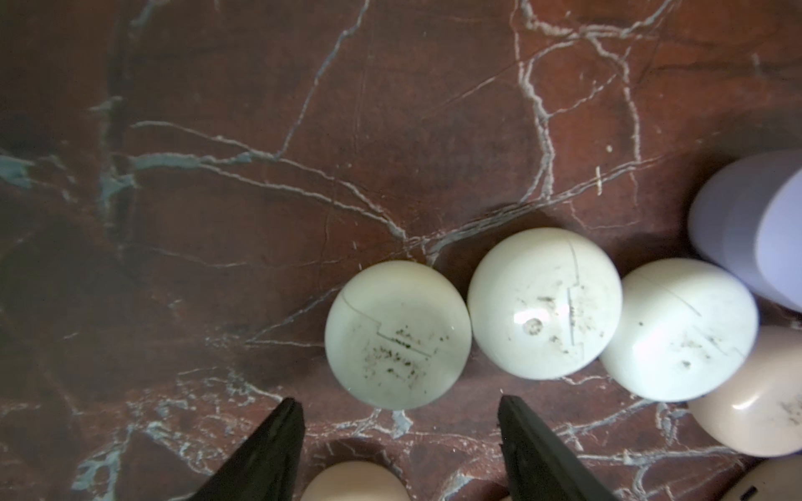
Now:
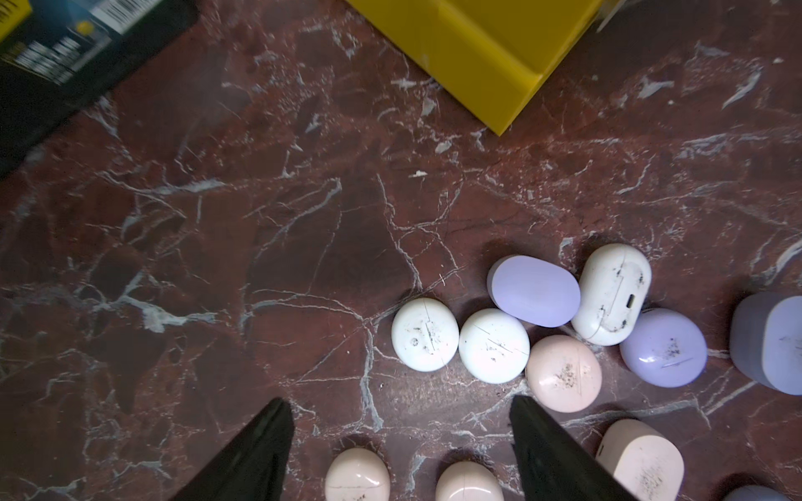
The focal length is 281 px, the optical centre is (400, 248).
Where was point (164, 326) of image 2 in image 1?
out of view
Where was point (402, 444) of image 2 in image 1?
[439, 457]
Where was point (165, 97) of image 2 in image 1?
out of view
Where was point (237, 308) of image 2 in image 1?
[90, 160]
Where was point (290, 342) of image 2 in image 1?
[233, 262]
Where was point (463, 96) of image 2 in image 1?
out of view
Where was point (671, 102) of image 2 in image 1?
out of view
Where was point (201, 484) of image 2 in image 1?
on the gripper
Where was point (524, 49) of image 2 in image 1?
out of view
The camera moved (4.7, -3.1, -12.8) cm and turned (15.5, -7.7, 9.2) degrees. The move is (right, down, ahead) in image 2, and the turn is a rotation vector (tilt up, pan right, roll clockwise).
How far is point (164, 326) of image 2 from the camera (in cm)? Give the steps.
In image 1: out of view, so can't triangulate
Estimated depth ≈ 23.8 cm
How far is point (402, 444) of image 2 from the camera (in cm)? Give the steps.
In image 1: (439, 457)
Lens distortion: small, but non-square pixels can throw off triangulation
Estimated depth ≈ 22.3 cm
